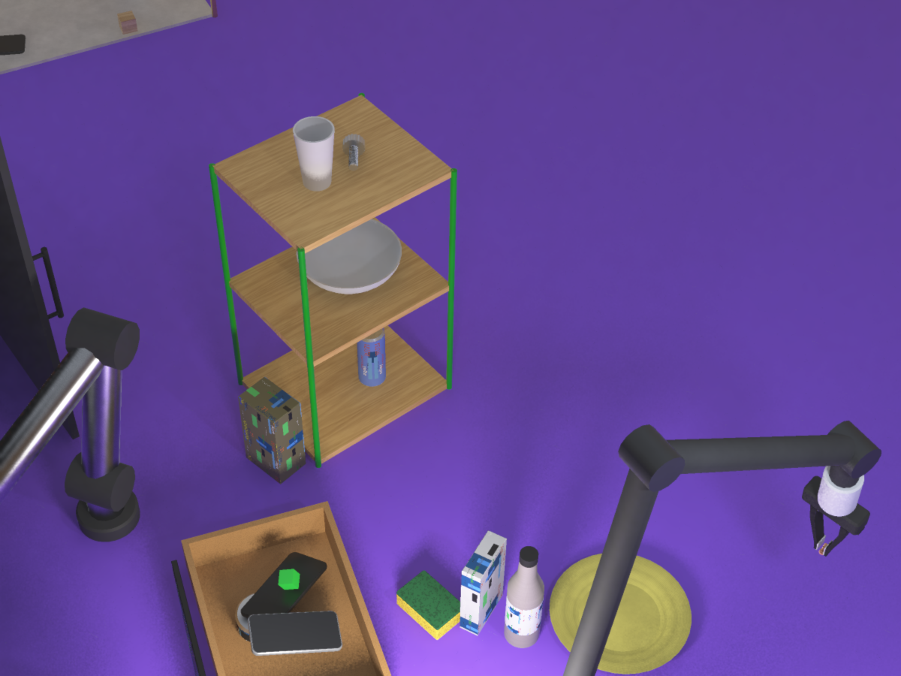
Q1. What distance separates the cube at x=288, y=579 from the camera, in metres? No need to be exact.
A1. ~2.5 m

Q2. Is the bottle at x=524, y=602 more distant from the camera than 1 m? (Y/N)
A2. Y

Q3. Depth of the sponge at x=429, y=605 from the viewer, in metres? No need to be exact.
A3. ~2.5 m

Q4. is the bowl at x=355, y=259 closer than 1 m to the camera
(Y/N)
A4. N

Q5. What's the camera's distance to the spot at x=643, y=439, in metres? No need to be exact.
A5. ~1.7 m

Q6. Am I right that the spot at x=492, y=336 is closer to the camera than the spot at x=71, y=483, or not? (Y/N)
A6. N

